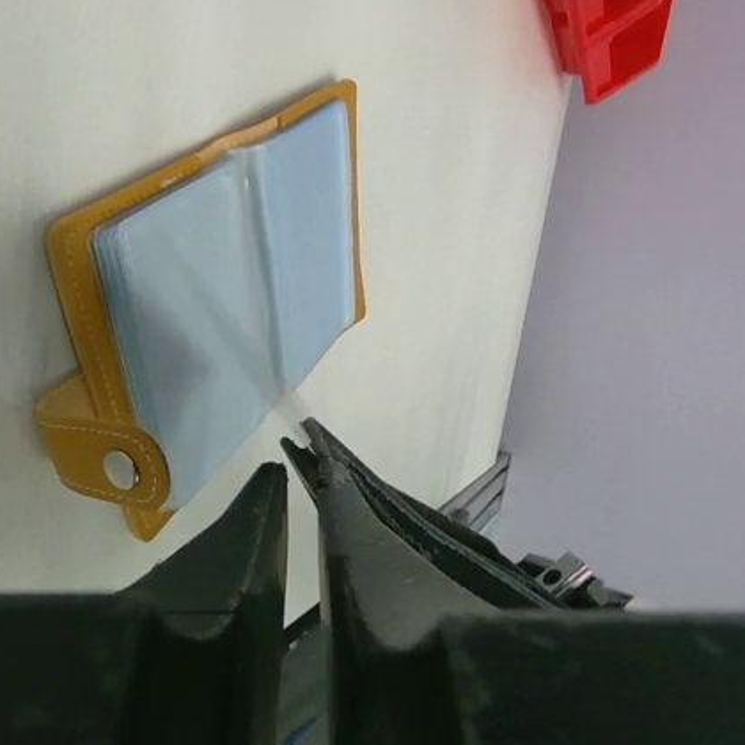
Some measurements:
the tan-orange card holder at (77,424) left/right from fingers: left 5.2 centimetres
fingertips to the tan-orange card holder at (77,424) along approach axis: 1.5 centimetres
